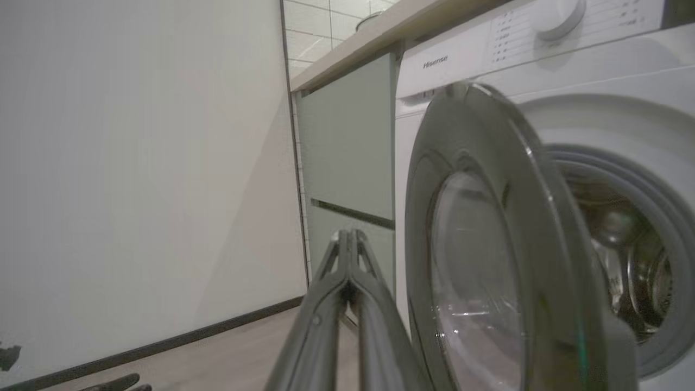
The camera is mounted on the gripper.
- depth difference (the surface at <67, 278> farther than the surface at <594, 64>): 0.518 m
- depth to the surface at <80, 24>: 0.708 m
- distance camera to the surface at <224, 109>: 0.948 m
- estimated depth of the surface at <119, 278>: 0.884 m
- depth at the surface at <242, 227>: 1.063 m
